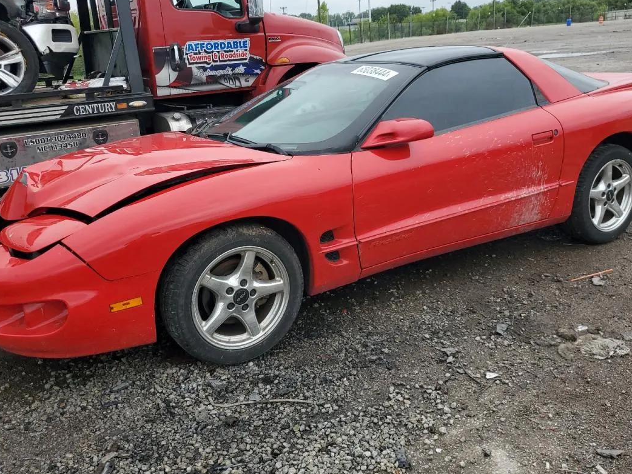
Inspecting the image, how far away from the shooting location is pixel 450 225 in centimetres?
341

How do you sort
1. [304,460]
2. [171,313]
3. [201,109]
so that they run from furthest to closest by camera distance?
[201,109]
[171,313]
[304,460]

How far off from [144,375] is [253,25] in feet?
15.9

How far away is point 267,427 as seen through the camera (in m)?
2.46

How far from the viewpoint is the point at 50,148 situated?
5.66m

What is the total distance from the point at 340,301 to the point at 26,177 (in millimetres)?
1901

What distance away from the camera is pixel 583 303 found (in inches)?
134

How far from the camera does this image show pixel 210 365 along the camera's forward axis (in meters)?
2.88

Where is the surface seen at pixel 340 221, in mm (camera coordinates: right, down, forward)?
(126, -80, 3041)

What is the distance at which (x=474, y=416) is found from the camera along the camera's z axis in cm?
249

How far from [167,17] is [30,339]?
4566 millimetres

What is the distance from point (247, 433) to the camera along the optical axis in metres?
2.43

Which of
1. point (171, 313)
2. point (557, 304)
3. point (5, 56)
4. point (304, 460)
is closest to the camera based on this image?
point (304, 460)

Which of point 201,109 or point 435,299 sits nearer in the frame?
point 435,299

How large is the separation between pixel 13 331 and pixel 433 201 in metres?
2.19

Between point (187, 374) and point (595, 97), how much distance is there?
3.22 meters

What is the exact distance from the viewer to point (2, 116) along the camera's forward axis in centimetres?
534

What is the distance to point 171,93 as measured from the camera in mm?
6418

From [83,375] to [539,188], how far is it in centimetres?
283

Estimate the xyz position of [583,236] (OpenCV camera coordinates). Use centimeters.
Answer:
(185, 0, 410)

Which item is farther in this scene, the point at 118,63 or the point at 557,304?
the point at 118,63

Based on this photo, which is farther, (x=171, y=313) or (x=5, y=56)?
(x=5, y=56)

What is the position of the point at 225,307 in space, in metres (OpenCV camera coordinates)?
(-0.43, 0.34, 2.83)
